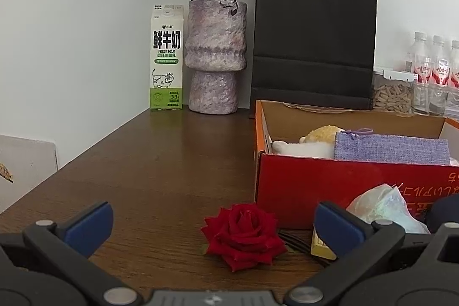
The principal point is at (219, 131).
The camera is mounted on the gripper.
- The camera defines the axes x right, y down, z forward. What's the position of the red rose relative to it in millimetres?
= (21, 78, 216)
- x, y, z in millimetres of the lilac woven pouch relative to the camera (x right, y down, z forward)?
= (195, 27, 305)
